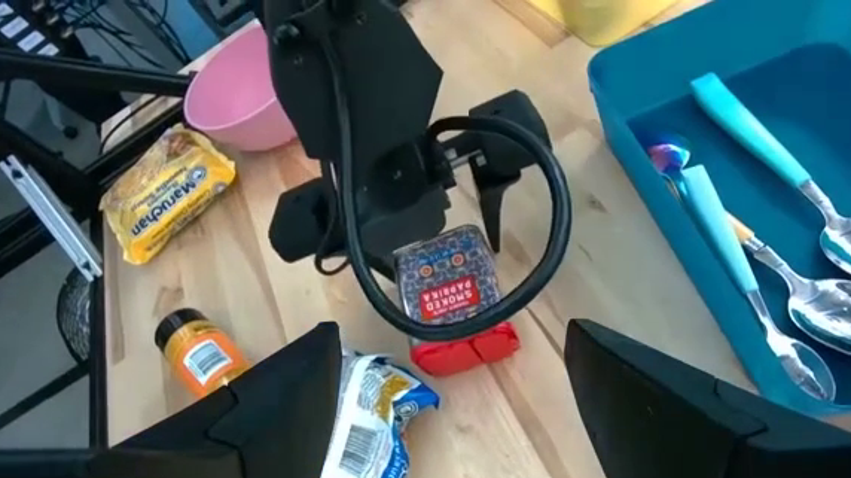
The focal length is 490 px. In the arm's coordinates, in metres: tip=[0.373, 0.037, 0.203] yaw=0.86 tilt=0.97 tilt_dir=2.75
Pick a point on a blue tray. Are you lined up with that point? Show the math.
Blue tray: pixel (799, 52)
Spot straight below the gripper: (594, 474)
Gap right in the image ≈ 0.191 m
Gap up in the image ≈ 0.270 m
Image right, in the arm's axes = (cos(yaw), sin(yaw)) = (cos(0.86), sin(0.86)) = (0.652, 0.758)
Image up, in the arm's axes = (-sin(yaw), cos(yaw)) = (-0.758, 0.652)
Move = gap right · image right + gap up · image up = 0.191 · (0.652, 0.758) + 0.270 · (-0.758, 0.652) = (-0.080, 0.321) m
Goal = tip + move = (0.373, 0.037) + (-0.080, 0.321) = (0.293, 0.358) m
Length of the move = √((-0.080)² + 0.321²) = 0.331 m
Lined up (within 0.02 m)? 0.331 ≥ 0.02, so no
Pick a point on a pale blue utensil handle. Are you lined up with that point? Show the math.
Pale blue utensil handle: pixel (720, 103)
Spot straight below the gripper: (594, 474)
Gap right in the image ≈ 0.129 m
Gap up in the image ≈ 0.231 m
Image right, in the arm's axes = (cos(yaw), sin(yaw)) = (cos(0.86), sin(0.86)) = (0.652, 0.758)
Image up, in the arm's axes = (-sin(yaw), cos(yaw)) = (-0.758, 0.652)
Move = gap right · image right + gap up · image up = 0.129 · (0.652, 0.758) + 0.231 · (-0.758, 0.652) = (-0.091, 0.248) m
Goal = tip + move = (0.373, 0.037) + (-0.091, 0.248) = (0.282, 0.285) m
Length of the move = √((-0.091)² + 0.248²) = 0.264 m
Lined up (within 0.02 m)? 0.264 ≥ 0.02, so no
